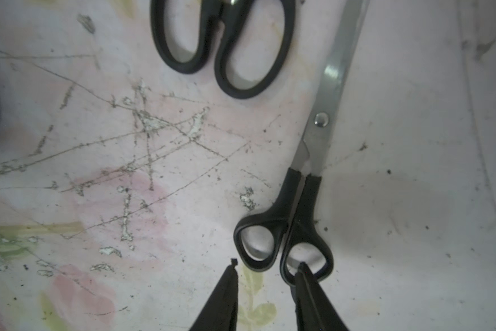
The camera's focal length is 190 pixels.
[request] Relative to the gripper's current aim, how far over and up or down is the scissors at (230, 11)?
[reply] I'd say 1.5 centimetres left and 10.6 centimetres up.
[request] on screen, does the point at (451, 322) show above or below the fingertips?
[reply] In the frame, the point at (451, 322) is below the fingertips.
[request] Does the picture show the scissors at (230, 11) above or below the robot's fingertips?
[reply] The scissors at (230, 11) appears above the robot's fingertips in the picture.
